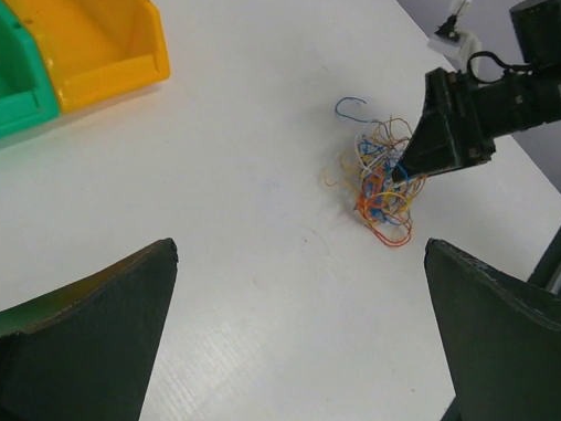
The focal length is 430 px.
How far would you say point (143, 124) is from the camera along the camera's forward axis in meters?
0.45

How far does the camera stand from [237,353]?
1.277 ft

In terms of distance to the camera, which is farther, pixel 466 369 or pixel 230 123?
pixel 230 123

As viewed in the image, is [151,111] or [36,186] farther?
[151,111]

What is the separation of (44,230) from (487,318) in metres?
0.36

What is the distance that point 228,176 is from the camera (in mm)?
466

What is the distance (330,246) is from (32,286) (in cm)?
28.3

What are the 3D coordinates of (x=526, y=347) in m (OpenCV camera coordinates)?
(0.047, 0.026, 0.080)

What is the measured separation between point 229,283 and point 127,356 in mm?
305

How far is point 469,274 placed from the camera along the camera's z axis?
108mm

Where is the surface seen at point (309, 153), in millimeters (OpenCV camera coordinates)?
(36, -70, 529)

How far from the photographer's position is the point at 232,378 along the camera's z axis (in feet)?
1.24

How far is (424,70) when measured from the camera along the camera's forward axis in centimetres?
72.6

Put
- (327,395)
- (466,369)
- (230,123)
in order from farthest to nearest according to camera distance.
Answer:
(230,123), (327,395), (466,369)

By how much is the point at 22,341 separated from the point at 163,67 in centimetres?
42.1

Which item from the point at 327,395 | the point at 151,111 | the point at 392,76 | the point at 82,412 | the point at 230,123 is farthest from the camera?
the point at 392,76

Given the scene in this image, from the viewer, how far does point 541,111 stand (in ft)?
1.26

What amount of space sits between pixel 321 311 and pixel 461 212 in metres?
0.28

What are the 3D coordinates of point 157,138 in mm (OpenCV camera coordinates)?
(-126, -74, 451)

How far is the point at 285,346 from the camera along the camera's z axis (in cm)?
41.0

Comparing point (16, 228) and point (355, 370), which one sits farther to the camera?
point (355, 370)

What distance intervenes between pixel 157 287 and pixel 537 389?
100mm

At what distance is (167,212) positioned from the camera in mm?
420
